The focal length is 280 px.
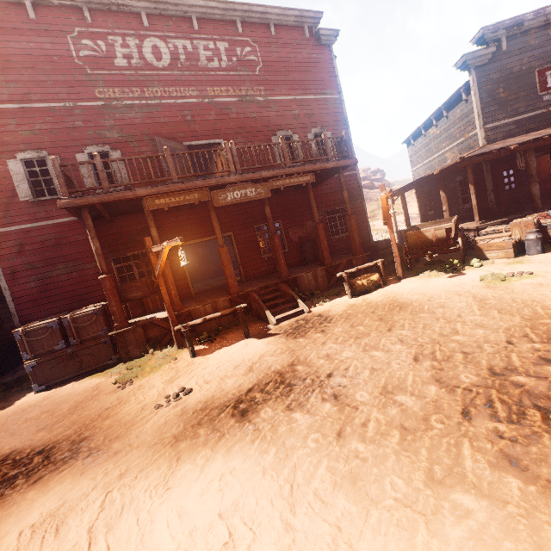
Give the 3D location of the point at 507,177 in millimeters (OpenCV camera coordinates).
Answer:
(10567, -4450, 12547)

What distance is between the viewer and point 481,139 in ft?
40.7

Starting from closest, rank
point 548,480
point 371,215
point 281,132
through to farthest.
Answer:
point 548,480 → point 281,132 → point 371,215

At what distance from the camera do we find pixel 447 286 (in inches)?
307

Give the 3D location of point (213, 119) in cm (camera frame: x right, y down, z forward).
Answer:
(-269, -683, 1204)

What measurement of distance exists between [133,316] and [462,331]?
377 inches

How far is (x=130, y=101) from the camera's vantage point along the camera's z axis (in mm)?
10766

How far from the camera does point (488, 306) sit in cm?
572

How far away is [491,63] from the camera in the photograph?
39.4ft

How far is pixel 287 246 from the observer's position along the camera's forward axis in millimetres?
13438

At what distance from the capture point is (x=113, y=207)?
9188mm

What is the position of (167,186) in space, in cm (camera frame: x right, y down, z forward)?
(-325, -268, 828)

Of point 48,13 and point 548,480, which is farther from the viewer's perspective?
point 48,13

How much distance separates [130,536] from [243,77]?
15228 mm

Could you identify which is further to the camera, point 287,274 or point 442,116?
point 442,116

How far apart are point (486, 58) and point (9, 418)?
2042 centimetres

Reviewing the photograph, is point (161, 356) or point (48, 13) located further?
point (48, 13)

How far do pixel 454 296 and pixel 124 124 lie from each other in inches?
500

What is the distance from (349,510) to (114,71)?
14.5 meters

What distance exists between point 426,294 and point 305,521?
6.71 metres

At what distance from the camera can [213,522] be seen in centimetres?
253

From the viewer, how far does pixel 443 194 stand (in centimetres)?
1338

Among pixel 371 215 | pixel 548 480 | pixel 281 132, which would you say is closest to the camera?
pixel 548 480
